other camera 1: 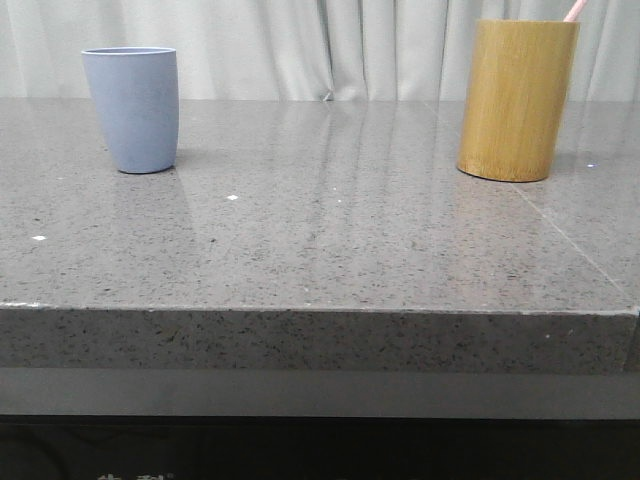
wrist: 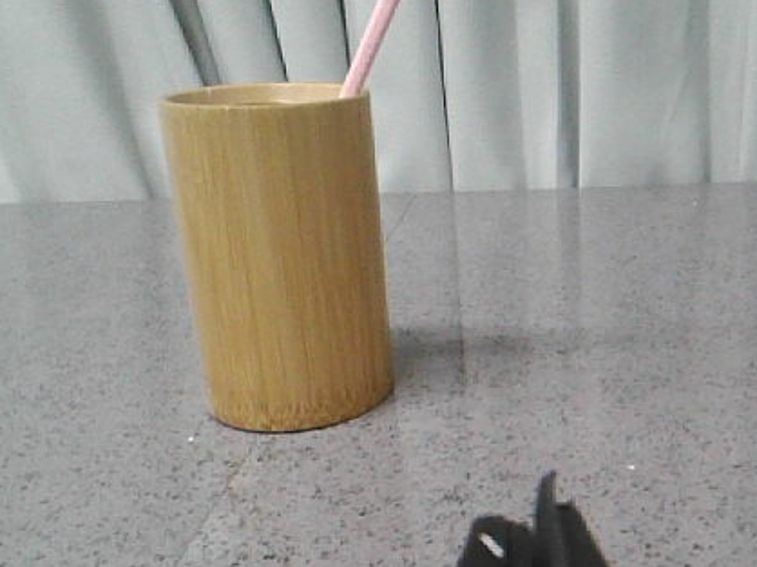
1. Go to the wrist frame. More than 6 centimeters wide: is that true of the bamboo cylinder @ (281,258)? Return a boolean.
true
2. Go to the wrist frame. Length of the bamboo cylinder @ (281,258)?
15.1 centimeters
